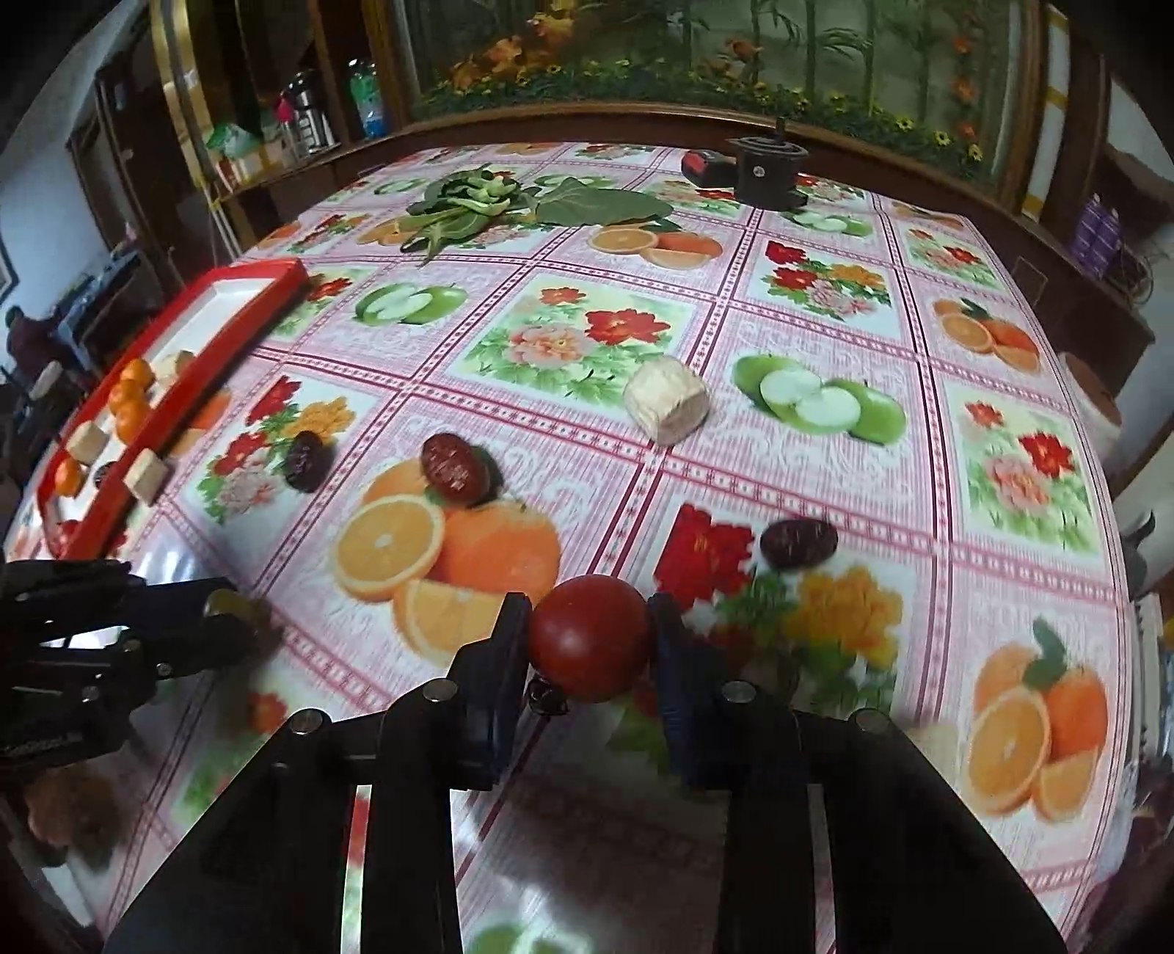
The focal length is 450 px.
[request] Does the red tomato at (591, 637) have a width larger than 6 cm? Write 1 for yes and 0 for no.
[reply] 0
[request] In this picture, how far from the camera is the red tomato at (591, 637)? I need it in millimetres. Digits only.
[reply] 98
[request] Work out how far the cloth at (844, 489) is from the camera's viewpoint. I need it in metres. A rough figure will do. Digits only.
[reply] 0.15
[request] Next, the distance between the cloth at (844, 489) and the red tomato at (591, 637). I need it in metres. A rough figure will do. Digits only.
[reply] 0.12
